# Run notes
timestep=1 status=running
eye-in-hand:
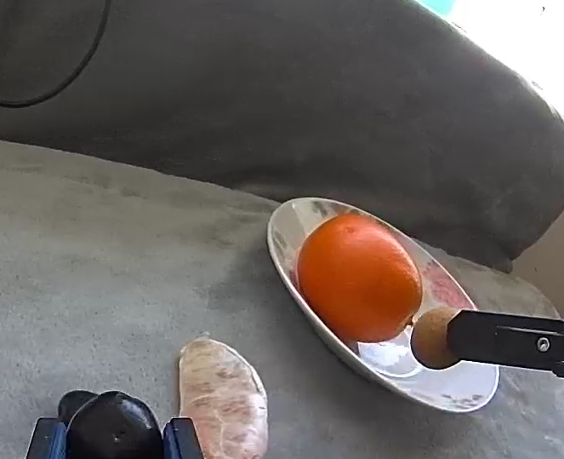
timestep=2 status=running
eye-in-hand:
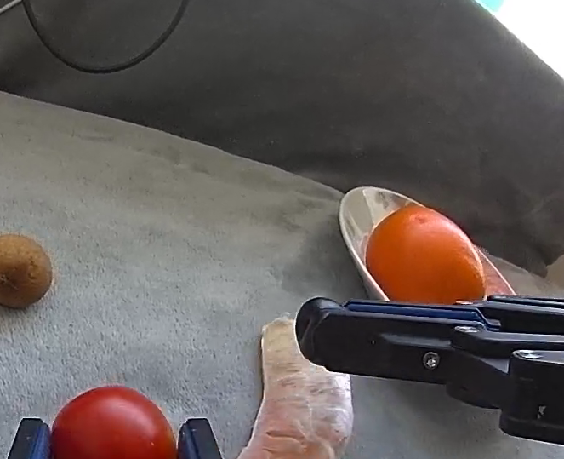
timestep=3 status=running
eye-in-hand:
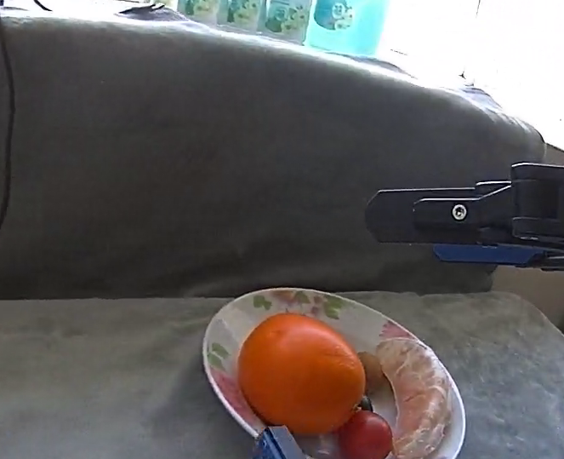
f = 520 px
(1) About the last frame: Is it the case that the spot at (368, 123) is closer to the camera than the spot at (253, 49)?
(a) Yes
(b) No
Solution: (b) No
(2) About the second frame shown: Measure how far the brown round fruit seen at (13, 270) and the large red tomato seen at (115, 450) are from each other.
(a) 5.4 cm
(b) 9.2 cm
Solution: (b) 9.2 cm
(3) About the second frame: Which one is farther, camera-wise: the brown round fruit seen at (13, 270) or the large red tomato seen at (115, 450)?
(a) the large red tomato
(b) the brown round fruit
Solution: (b) the brown round fruit
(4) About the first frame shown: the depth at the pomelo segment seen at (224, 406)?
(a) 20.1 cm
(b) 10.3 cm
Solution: (a) 20.1 cm
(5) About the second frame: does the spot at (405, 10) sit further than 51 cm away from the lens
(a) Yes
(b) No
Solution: (b) No
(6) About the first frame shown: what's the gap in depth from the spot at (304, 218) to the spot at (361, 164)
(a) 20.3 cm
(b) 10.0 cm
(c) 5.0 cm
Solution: (b) 10.0 cm
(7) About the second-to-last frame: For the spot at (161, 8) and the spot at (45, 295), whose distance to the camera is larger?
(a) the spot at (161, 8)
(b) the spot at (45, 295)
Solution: (a) the spot at (161, 8)
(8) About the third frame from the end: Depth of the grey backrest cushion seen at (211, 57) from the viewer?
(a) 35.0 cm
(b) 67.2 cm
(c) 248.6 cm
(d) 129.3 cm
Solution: (a) 35.0 cm
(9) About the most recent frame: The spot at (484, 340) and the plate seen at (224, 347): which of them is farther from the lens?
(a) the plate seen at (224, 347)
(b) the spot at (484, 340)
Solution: (b) the spot at (484, 340)
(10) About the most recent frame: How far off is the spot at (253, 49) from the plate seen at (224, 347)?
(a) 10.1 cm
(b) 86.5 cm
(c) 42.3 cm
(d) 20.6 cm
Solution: (d) 20.6 cm
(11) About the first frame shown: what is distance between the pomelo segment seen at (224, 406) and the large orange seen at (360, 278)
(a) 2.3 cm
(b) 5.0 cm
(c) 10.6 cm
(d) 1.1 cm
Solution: (c) 10.6 cm
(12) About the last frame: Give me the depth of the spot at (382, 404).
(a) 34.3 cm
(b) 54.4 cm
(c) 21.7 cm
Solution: (a) 34.3 cm
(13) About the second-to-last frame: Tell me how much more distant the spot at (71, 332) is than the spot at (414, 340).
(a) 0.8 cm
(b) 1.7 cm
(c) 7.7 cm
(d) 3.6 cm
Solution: (d) 3.6 cm
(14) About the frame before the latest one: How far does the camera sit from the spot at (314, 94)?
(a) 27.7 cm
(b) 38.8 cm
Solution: (b) 38.8 cm
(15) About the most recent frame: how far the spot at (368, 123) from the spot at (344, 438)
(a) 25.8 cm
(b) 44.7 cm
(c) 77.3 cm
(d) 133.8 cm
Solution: (a) 25.8 cm
